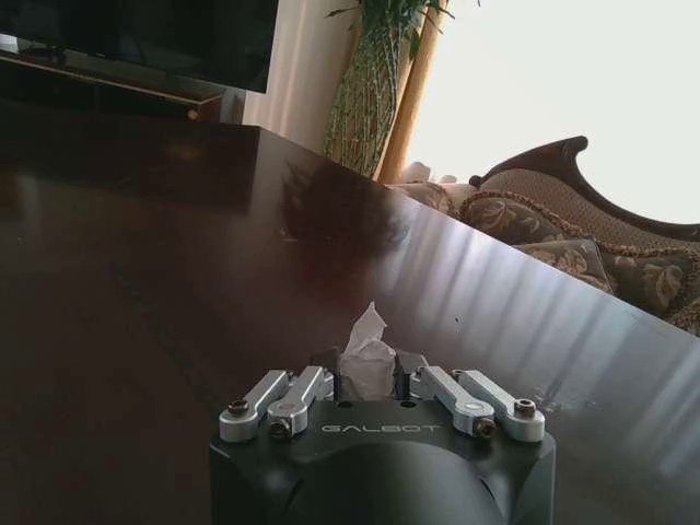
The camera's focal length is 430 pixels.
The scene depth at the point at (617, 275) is one hundred twenty-one centimetres.
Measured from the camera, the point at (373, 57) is one hundred eighty-six centimetres away.
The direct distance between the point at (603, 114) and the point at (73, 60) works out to two hundred fifty-three centimetres.
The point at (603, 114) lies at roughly one hundred ninety centimetres from the camera.
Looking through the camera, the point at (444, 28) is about two hundred thirty-eight centimetres away.
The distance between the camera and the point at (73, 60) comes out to two hundred nine centimetres.
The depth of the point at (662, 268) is one hundred eighteen centimetres.
